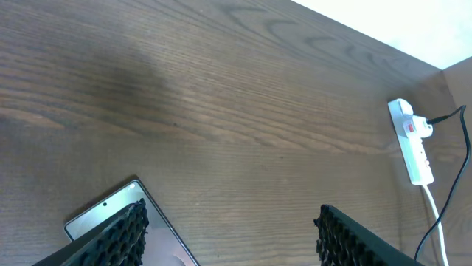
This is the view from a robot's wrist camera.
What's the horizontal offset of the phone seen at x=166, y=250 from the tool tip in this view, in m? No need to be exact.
I need to move sideways to line up with the phone seen at x=166, y=250, and the move is 0.08 meters left.
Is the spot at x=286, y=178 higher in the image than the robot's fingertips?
Yes.
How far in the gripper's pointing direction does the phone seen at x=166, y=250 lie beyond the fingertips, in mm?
Measured along the approach axis, the fingertips are short of the phone seen at x=166, y=250 by 108 millimeters.
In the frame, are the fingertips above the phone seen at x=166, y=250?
Yes.
